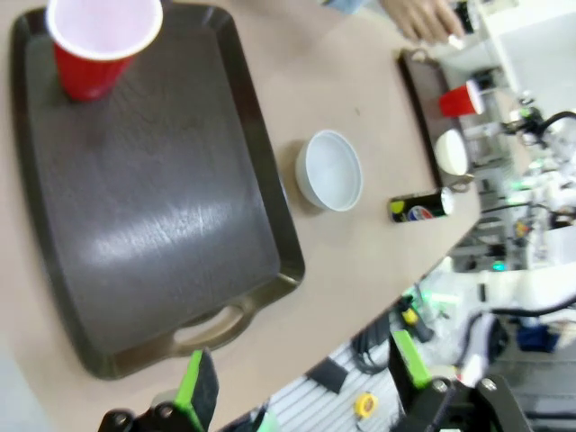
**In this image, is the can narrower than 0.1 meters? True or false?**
true

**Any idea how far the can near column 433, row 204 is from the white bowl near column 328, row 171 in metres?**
0.176 meters

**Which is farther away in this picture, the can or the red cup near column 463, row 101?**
the red cup

